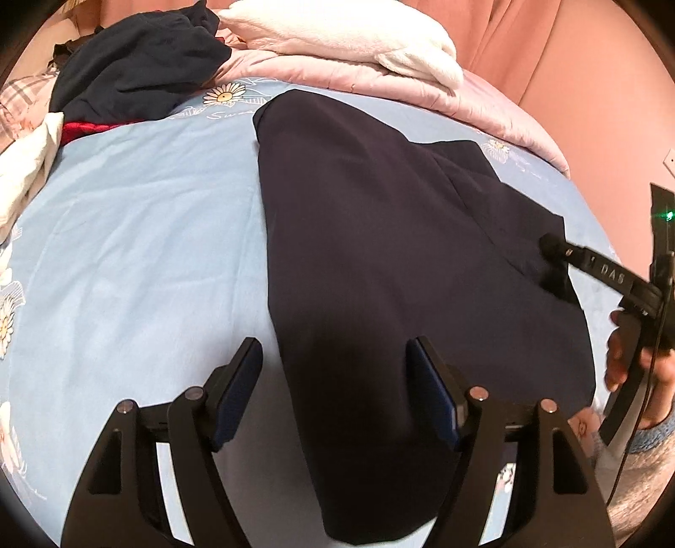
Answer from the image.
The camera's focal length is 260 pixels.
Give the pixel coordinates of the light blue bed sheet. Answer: (139, 236)
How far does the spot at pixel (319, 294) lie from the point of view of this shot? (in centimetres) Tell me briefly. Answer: Looks like 11.0 centimeters.
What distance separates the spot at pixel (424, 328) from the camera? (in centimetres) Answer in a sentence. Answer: The spot at pixel (424, 328) sits about 11.8 centimeters away.
